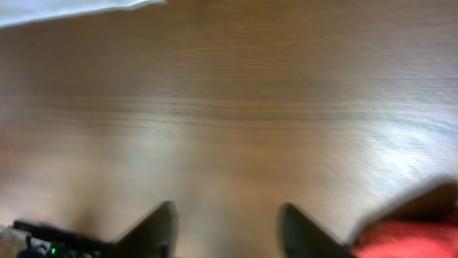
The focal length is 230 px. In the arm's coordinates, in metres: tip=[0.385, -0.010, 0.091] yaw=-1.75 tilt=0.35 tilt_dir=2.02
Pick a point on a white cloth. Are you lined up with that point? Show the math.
White cloth: at (15, 15)
Where the gripper would land: (266, 98)
Gap right in the picture: about -0.220 m
Gap up in the picture: about 0.044 m
Picture right, in the arm's axes = (cos(yaw), sin(yaw)) = (cos(-1.75), sin(-1.75)) = (-0.178, -0.984)
Picture up, in the arm's axes = (-sin(yaw), cos(yaw)) = (0.984, -0.178)
Move = gap right * picture right + gap up * picture up = -0.220 * (-0.178, -0.984) + 0.044 * (0.984, -0.178) = (0.082, 0.209) m
Target = tip + move = (0.385, -0.010) + (0.082, 0.209) = (0.467, 0.199) m
Distance to move = sqrt(0.082^2 + 0.209^2) = 0.225 m
Lined up (within 0.02 m)? 0.225 >= 0.02, so no
